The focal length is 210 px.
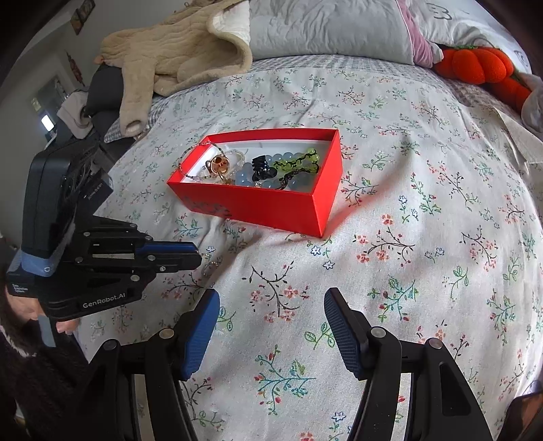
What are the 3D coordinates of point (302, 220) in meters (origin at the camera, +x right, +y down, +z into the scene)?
(0.025, -0.016, 0.172)

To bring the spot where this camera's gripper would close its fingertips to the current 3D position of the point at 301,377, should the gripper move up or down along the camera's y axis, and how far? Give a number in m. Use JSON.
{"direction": "down", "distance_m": 0.062}

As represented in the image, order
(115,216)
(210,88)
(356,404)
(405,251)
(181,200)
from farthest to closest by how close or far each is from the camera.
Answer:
(210,88)
(115,216)
(181,200)
(405,251)
(356,404)

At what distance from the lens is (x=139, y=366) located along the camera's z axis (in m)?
0.058

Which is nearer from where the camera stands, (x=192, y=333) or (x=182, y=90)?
(x=192, y=333)

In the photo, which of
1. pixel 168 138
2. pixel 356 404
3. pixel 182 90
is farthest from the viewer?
pixel 182 90

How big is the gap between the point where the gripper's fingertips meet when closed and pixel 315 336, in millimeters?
49

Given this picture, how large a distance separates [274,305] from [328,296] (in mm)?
65

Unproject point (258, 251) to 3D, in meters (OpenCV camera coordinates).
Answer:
(-0.012, 0.010, 0.180)

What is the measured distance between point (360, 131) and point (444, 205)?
15.5 centimetres

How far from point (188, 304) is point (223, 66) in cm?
72.3

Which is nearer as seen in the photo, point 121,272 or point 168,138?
point 121,272

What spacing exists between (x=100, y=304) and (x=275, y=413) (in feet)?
0.464

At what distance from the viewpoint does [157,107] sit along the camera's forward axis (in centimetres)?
63.2

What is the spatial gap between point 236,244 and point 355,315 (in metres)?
0.145

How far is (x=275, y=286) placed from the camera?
0.175 metres

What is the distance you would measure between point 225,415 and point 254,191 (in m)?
0.183

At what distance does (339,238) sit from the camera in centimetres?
17.6

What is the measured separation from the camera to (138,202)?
0.999ft

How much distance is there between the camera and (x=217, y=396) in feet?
0.414

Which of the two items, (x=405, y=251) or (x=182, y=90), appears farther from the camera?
(x=182, y=90)

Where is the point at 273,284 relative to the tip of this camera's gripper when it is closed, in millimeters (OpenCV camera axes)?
(0, 2, 46)

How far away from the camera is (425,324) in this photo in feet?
0.407

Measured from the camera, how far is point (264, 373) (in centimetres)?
13.1

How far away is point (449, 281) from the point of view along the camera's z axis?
5.17 inches

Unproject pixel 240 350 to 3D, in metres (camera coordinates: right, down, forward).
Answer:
(-0.025, 0.087, 0.147)

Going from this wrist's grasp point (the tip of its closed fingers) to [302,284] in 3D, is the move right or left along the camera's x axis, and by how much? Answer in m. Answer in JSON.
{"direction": "right", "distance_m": 0.024}
